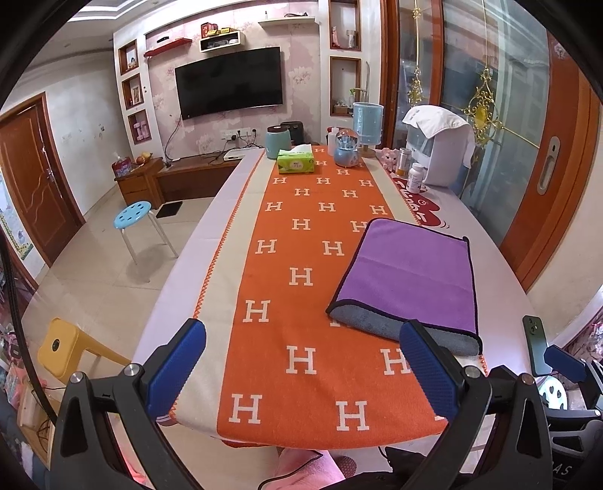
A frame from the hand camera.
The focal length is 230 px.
In this image, the depth of point 208,219 is roughly 623 millimetres.
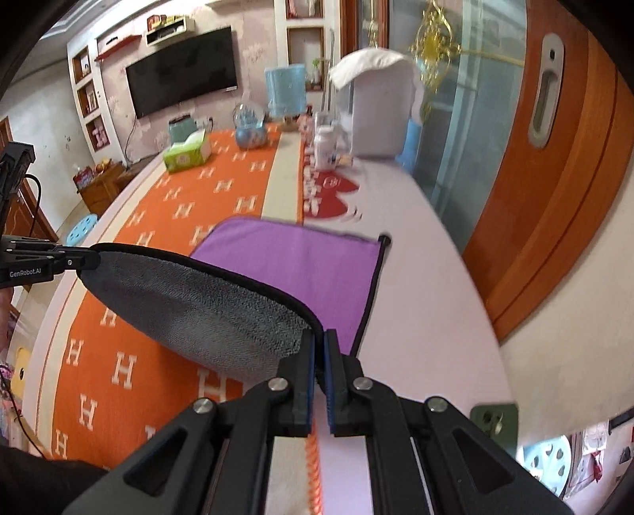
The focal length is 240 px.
In this image, the depth of point 380,258 is roughly 345 millimetres.
